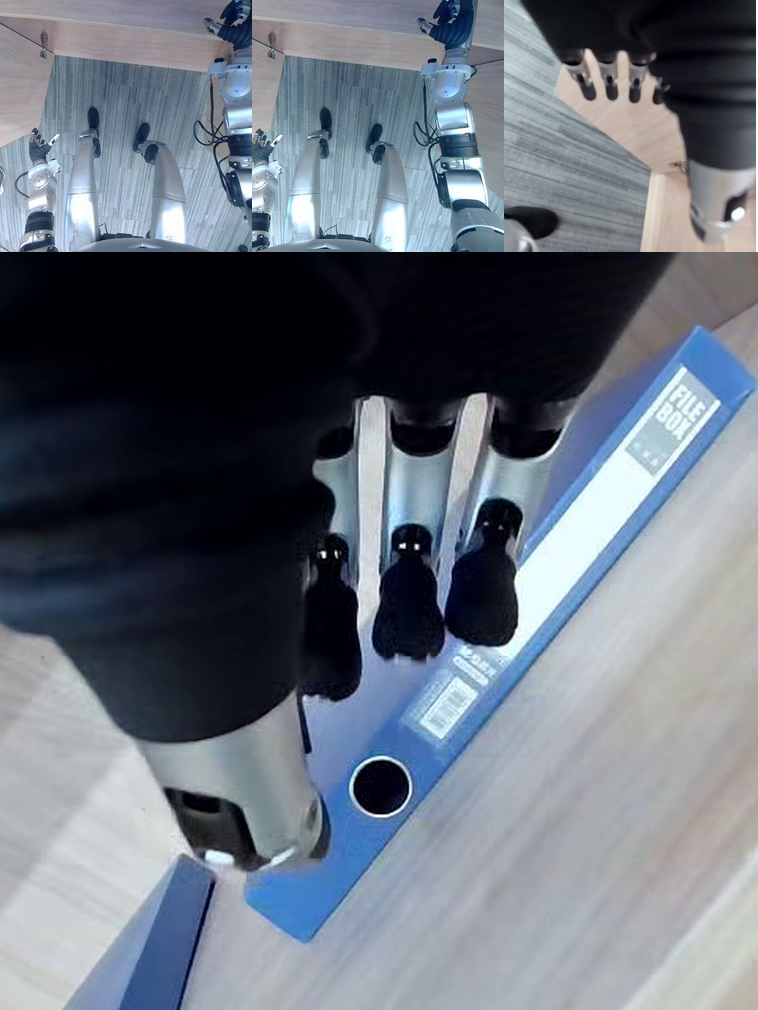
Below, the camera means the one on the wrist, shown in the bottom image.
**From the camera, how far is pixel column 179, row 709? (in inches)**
2.5

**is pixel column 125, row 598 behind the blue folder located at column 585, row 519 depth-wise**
no

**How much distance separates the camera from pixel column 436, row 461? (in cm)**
12.9

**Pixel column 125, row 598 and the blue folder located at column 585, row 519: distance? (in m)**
0.210

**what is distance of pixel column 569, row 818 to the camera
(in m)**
0.145

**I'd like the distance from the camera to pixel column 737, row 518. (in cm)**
16.6

